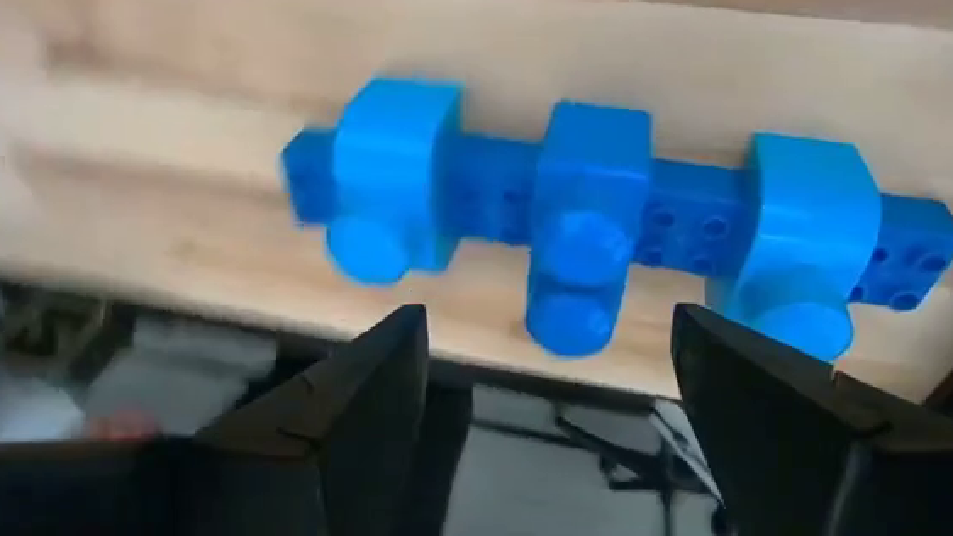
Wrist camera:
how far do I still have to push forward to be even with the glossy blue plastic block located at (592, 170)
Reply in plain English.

Around 1.4 inches forward.

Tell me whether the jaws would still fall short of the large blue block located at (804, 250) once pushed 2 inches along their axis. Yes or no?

no

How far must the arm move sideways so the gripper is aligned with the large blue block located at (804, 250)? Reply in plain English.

2.7 inches right to line up with the large blue block located at (804, 250).

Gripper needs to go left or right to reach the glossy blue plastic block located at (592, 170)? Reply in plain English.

Should be right.

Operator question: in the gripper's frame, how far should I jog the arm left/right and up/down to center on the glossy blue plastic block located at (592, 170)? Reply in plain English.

In the gripper's frame, pointing the fingers straight at the glossy blue plastic block located at (592, 170) calls for a shift of 0.4 inches right and 0.9 inches up.

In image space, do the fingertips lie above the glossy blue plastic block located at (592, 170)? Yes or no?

No.

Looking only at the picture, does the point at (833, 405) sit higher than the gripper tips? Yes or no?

No.

